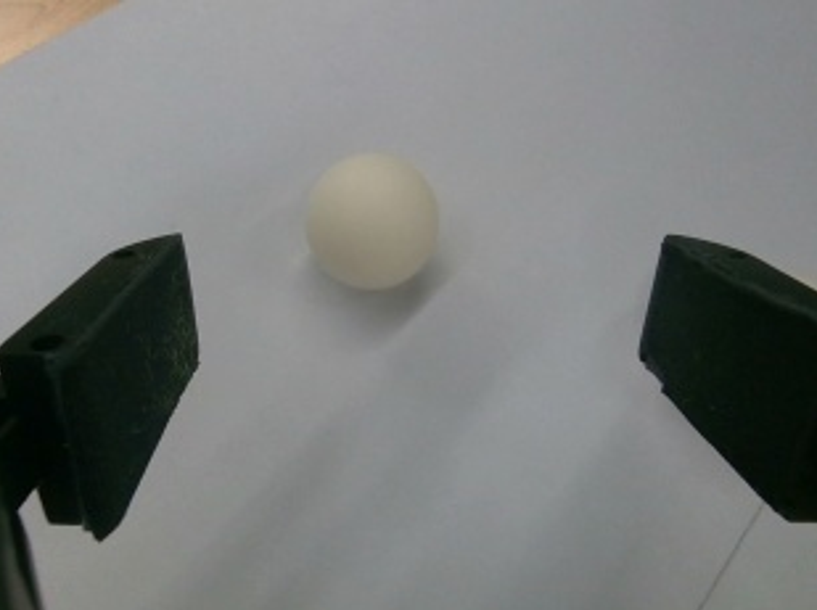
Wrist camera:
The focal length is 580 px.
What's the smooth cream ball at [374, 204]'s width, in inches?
~1.5 inches

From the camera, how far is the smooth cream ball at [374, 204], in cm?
~15.8 centimeters

